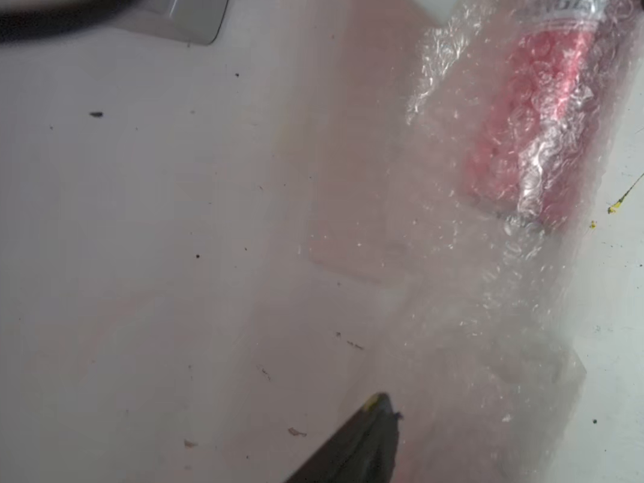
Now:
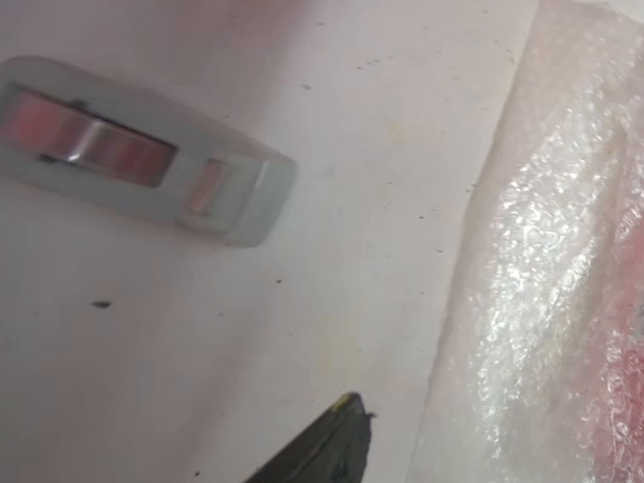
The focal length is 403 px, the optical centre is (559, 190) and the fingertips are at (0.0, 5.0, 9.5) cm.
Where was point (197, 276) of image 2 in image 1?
[170, 76]
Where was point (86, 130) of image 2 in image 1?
out of view
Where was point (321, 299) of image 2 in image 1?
[277, 87]
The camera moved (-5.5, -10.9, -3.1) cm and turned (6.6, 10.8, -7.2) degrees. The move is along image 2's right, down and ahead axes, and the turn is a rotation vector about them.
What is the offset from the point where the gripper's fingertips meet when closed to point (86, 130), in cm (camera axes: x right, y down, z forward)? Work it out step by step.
In image 1: out of view, so can't triangulate
Depth by eye ≈ 17.3 cm
Right of the camera ≈ -20.4 cm
Down from the camera ≈ -2.4 cm
From the fingertips = (right, down, depth) - fingertips = (-20.4, -2.4, 17.3) - (0.0, 5.0, 9.5) = (-20.4, -7.4, 7.8) cm
Would closing now pinch that exact spot? no
